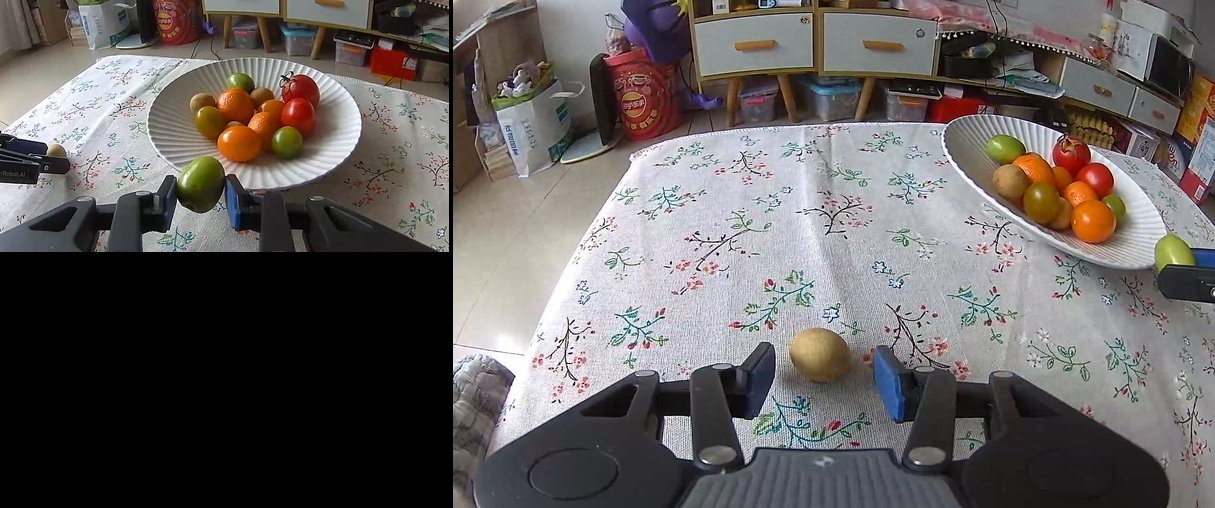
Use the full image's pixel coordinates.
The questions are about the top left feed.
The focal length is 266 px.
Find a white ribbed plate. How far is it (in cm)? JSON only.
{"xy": [337, 148], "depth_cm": 19.7}
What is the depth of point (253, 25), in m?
1.184
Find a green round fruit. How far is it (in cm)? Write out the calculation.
Location: (201, 183)
Edge pixels: (188, 208), (213, 158)
Apparent size = √((213 − 188)² + (208 − 158)²) = 56 px
Real size ≈ 2.9 cm
Depth = focal length × real size ÷ apparent size = 266 × 2.9 ÷ 56 = 13.8 cm
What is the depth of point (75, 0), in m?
1.485
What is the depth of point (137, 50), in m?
1.440
